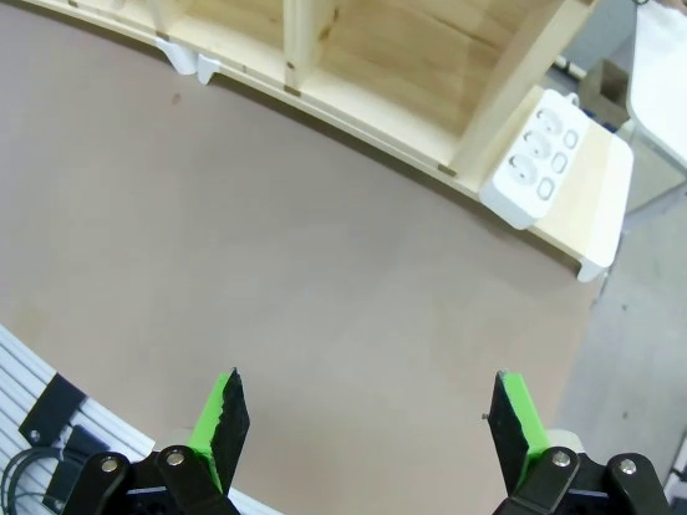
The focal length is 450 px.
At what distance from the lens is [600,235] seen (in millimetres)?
477

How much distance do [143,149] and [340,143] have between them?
0.796ft

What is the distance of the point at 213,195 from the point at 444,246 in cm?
27.3

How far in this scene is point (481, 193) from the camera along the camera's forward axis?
46.5 cm

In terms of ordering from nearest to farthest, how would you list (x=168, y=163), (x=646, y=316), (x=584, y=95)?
1. (x=168, y=163)
2. (x=646, y=316)
3. (x=584, y=95)

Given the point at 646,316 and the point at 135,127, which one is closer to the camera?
the point at 135,127

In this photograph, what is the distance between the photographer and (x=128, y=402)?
43.2 centimetres

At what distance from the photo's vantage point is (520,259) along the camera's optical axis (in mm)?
520

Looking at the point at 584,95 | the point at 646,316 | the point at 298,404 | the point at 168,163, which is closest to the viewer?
the point at 298,404

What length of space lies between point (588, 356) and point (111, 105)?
1581 mm

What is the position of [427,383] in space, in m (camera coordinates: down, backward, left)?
(0.137, -0.471, -0.091)

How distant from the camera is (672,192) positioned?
82.1cm

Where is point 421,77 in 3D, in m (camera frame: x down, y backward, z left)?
(-0.207, -0.486, -0.089)

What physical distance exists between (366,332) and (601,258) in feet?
0.951

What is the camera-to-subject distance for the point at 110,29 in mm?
548

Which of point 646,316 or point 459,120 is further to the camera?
point 646,316

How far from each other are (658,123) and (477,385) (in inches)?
22.26

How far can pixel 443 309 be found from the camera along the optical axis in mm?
495

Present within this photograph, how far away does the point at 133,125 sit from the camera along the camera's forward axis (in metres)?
0.513

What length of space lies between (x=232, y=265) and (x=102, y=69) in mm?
351

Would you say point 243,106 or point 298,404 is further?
point 243,106

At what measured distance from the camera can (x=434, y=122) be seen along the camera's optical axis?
47.3 cm

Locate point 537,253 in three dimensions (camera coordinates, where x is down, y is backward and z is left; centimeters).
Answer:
(-0.6, -52.5, -24.0)
